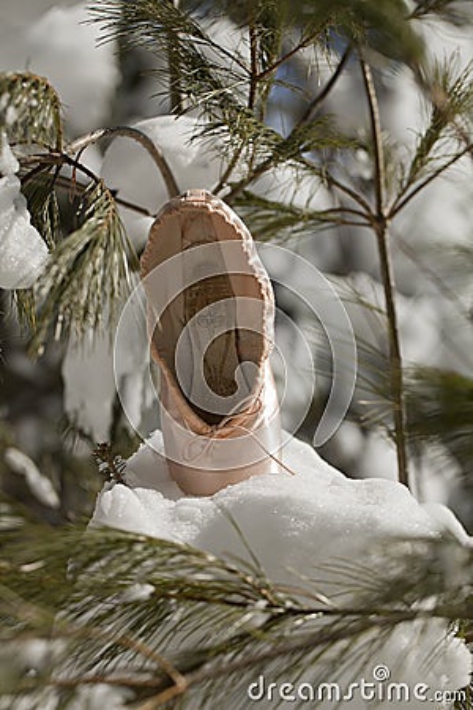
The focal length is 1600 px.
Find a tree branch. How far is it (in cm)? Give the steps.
Pixel: (388, 273)
Opposite edges: (360, 52), (407, 485)
Apparent size = √((407 - 360)² + (485 - 52)²) = 436 px
True size ≈ 37.5 cm
Distance from the camera = focal length × true size / apparent size = 1600 × 37.5 / 436 = 137.6 cm
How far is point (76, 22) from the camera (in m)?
1.600
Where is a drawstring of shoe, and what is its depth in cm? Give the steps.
Pixel: (229, 431)
Opposite edges: (186, 444), (256, 425)
Apparent size = √((256 - 186)² + (444 - 425)²) = 73 px
True size ≈ 4.9 cm
Distance from the camera = focal length × true size / apparent size = 1600 × 4.9 / 73 = 107.4 cm
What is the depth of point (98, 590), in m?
0.813
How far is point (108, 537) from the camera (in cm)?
81.7
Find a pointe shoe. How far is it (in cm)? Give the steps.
Pixel: (212, 344)
Opposite edges: (193, 190), (224, 486)
Apparent size = √((224 - 193)² + (486 - 190)²) = 298 px
True size ≈ 21.0 cm
Distance from the camera = focal length × true size / apparent size = 1600 × 21.0 / 298 = 112.8 cm
